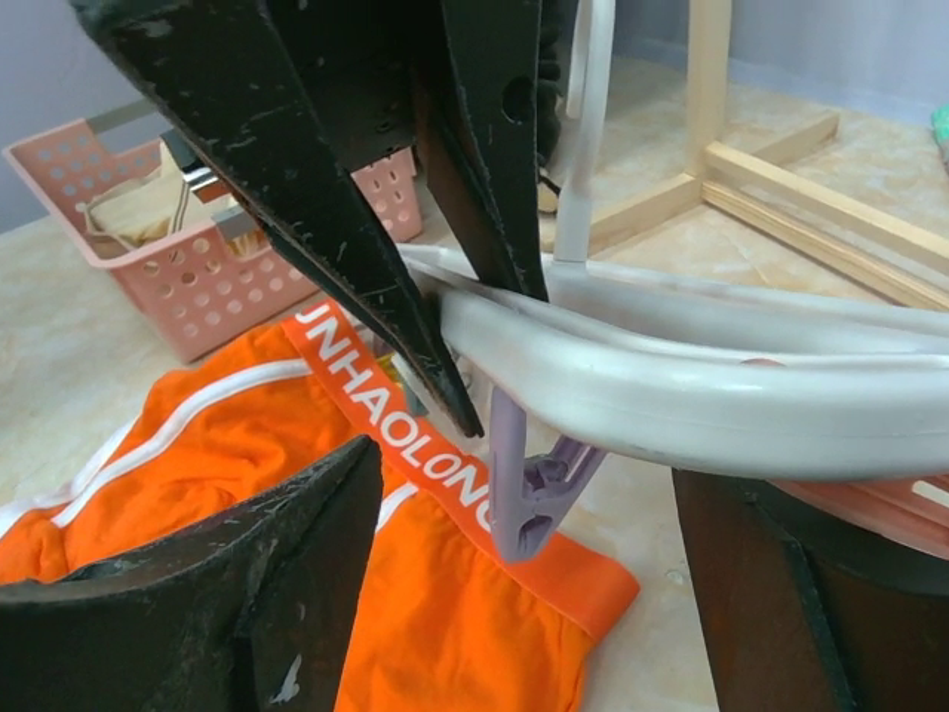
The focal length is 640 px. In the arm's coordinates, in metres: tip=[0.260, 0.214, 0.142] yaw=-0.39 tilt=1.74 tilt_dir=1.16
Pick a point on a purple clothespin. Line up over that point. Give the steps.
Purple clothespin: pixel (537, 482)
Spot straight below the gripper: (537, 481)
Offset right in the image: about 0.000 m
Offset up in the image: about 0.001 m
Image right, in the arm's axes = (cos(yaw), sin(yaw)) = (cos(-0.39), sin(-0.39)) = (0.925, -0.380)
Image up, in the arm's axes = (-sin(yaw), cos(yaw)) = (0.380, 0.925)
Move = offset right * image right + offset up * image up = 0.000 * (0.925, -0.380) + 0.001 * (0.380, 0.925) = (0.000, 0.001) m
Goal = tip + move = (0.260, 0.214) + (0.000, 0.001) = (0.260, 0.215) m
Distance to move = sqrt(0.000^2 + 0.001^2) = 0.001 m
Lined up before moving (within 0.02 m)? 0.001 < 0.02, so yes
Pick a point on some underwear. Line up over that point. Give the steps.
Underwear: pixel (481, 629)
Spot straight below the gripper: (537, 481)
Offset right in the image: about -0.035 m
Offset up in the image: about 0.021 m, after correcting for the viewing angle (in raw pixels, the point is below the landing spot)
Image right, in the arm's axes = (cos(yaw), sin(yaw)) = (cos(-0.39), sin(-0.39)) = (0.925, -0.380)
Image up, in the arm's axes = (-sin(yaw), cos(yaw)) = (0.380, 0.925)
Move = offset right * image right + offset up * image up = -0.035 * (0.925, -0.380) + 0.021 * (0.380, 0.925) = (-0.024, 0.033) m
Goal = tip + move = (0.260, 0.214) + (-0.024, 0.033) = (0.236, 0.247) m
Distance to move = sqrt((-0.024)^2 + 0.033^2) = 0.041 m
Lined up before moving (within 0.02 m)? 0.041 >= 0.02, so no
